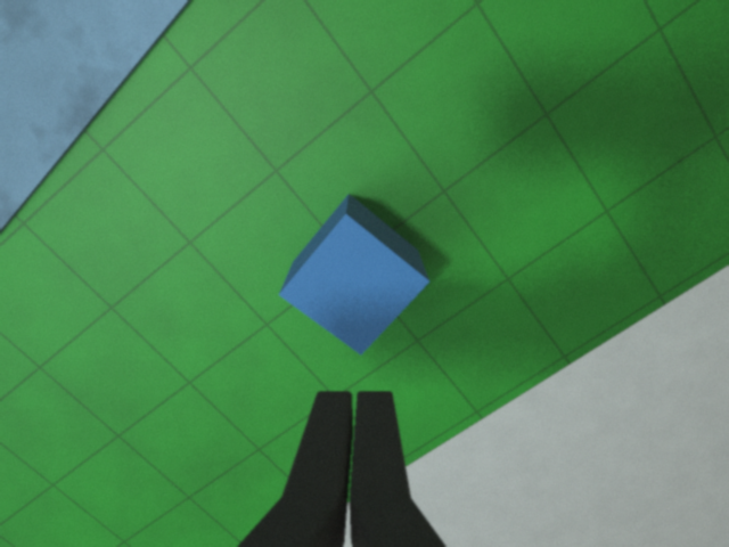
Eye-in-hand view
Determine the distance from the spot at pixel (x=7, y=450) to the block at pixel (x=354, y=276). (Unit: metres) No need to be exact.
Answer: 0.20
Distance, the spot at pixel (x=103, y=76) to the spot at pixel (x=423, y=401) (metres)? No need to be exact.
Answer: 0.18
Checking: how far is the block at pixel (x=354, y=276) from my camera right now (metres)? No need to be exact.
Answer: 0.16
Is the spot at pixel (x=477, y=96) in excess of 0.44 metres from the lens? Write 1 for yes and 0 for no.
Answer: 0
